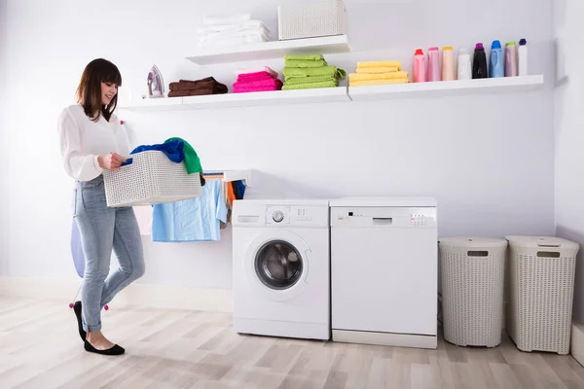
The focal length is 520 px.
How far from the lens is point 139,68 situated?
12.4 feet

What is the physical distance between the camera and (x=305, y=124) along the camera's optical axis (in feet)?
11.4

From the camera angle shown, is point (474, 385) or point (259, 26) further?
point (259, 26)

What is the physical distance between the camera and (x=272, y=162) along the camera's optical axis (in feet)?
11.6

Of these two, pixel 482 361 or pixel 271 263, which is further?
pixel 271 263

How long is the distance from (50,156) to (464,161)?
3039mm

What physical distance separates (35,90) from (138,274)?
2183 millimetres

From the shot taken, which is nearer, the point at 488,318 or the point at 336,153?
the point at 488,318

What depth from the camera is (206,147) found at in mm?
3678

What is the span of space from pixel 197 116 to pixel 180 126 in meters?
0.15

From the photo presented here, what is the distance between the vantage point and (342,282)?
285 cm

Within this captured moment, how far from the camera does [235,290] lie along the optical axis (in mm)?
3045

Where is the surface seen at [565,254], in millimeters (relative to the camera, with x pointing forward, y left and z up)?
(2574, -1341, -294)

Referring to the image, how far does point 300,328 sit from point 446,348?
30.8 inches

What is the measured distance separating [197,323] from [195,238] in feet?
1.76

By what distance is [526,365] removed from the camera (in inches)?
98.0

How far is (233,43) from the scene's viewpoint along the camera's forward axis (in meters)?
3.35

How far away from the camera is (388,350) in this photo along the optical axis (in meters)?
2.72

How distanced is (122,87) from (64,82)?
532 millimetres

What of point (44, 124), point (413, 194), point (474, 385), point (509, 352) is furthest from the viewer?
point (44, 124)

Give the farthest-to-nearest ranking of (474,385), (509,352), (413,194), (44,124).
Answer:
(44,124) → (413,194) → (509,352) → (474,385)

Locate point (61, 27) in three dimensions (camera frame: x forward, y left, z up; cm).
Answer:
(397, 175, 127)

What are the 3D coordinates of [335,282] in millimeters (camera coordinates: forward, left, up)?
(2859, -236, -481)
